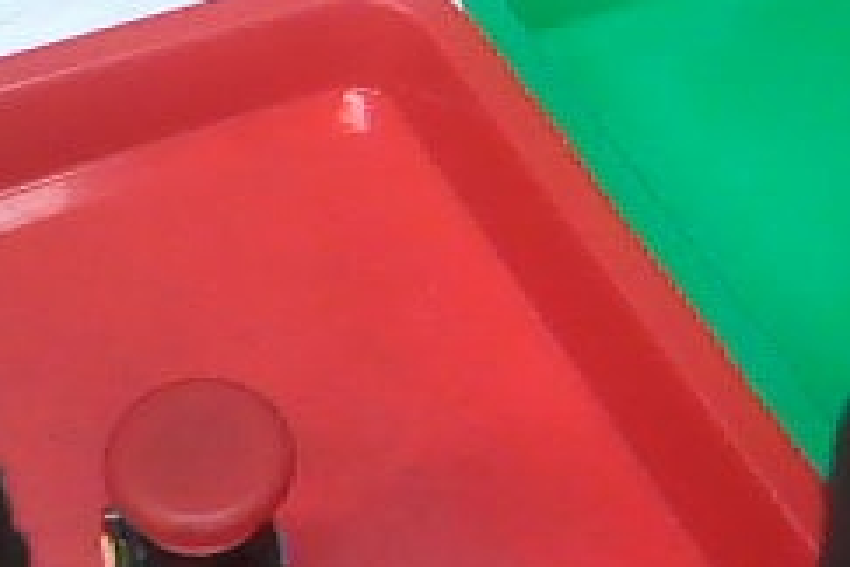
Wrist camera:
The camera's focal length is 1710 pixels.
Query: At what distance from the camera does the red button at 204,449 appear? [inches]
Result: 13.6 inches.
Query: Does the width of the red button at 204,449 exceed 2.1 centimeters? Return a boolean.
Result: True
